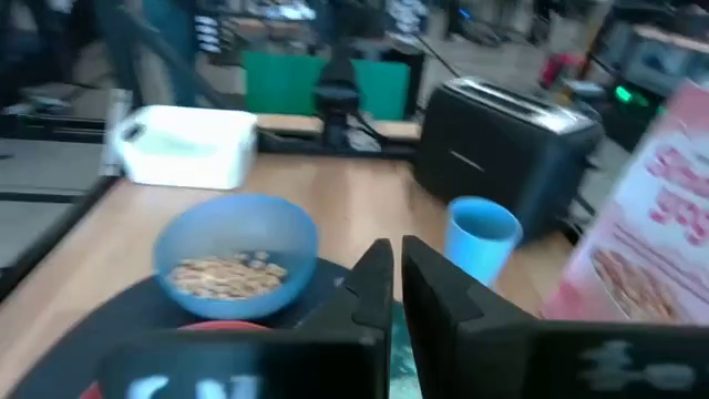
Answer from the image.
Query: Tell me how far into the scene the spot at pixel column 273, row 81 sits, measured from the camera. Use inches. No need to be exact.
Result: ~71 inches
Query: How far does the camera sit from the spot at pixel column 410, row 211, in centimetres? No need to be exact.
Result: ~57 centimetres
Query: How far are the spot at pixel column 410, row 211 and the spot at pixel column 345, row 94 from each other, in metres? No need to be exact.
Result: ~0.24 metres
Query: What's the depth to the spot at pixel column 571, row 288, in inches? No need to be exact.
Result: ~15 inches
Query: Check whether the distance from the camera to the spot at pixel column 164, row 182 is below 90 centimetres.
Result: yes
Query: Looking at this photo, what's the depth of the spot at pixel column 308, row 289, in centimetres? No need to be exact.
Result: ~42 centimetres
